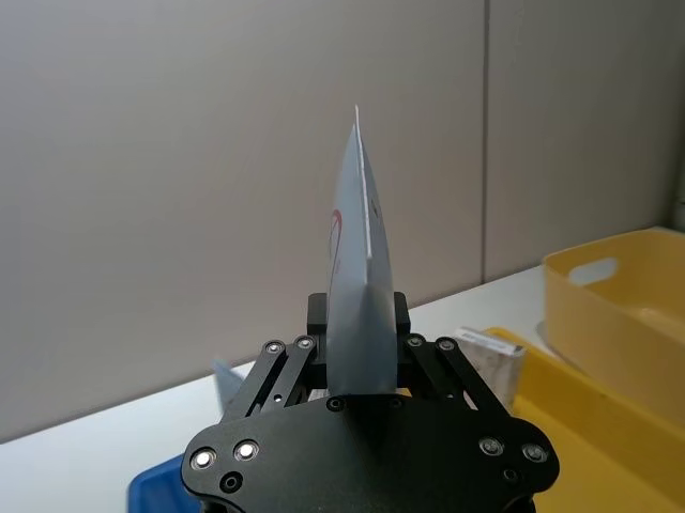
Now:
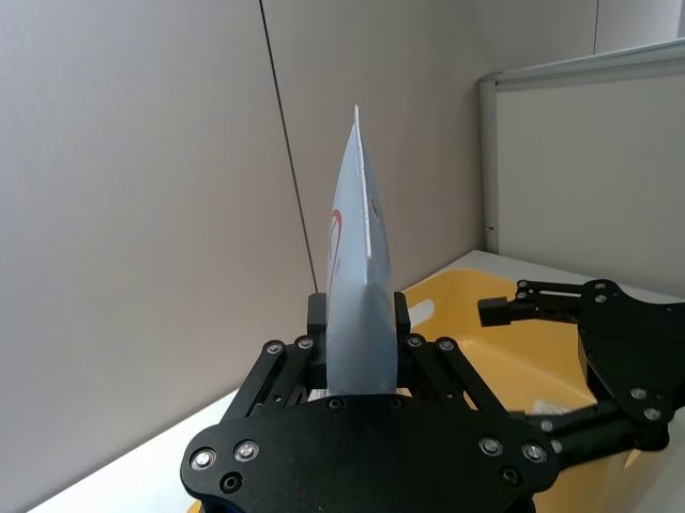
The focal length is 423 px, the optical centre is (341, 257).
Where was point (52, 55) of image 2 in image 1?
out of view
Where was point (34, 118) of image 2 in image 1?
[289, 38]
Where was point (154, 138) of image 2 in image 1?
[374, 64]
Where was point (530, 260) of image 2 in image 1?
out of view
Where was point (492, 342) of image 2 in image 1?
[682, 315]
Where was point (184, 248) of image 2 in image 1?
[380, 173]
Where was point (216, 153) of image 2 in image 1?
[422, 85]
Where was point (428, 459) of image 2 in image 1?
on the gripper
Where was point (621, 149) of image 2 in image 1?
out of view
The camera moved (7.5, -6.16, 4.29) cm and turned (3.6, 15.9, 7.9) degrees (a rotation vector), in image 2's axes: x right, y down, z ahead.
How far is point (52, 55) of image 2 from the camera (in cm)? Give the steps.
Same point in image 1: out of view, so can't triangulate
Depth by eye ≈ 38.3 cm
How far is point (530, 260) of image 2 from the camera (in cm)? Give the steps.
Same point in image 1: out of view, so can't triangulate
Depth by eye ≈ 88.9 cm
